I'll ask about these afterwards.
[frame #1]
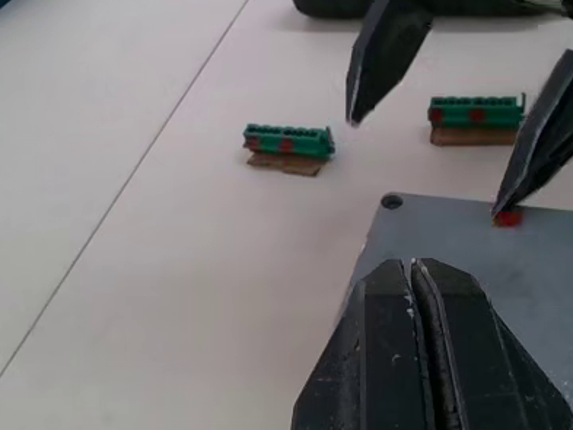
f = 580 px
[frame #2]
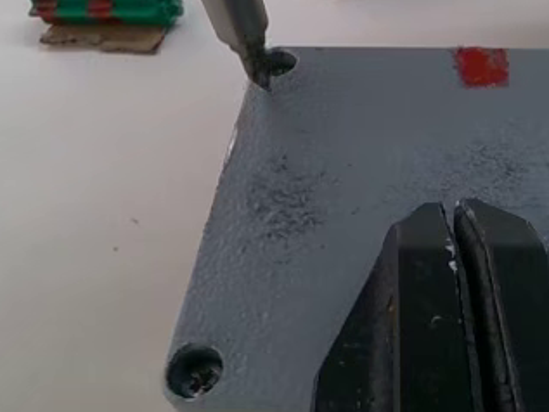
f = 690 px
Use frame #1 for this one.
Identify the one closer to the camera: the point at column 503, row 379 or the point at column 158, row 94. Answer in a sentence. Between the point at column 158, row 94 and the point at column 503, row 379, the nearer to the camera turns out to be the point at column 503, row 379.
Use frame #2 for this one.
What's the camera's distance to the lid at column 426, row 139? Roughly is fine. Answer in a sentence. From where the picture was taken, the lid at column 426, row 139 is about 0.12 meters away.
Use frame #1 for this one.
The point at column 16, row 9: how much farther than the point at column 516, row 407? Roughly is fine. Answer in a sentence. The depth gap between the point at column 516, row 407 and the farther point at column 16, row 9 is 0.44 meters.
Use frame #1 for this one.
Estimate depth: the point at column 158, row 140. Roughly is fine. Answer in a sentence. Along the camera's viewing axis, the point at column 158, row 140 is 0.33 meters out.
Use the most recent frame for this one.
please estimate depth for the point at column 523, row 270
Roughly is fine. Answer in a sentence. The point at column 523, row 270 appears at a camera distance of 0.07 meters.
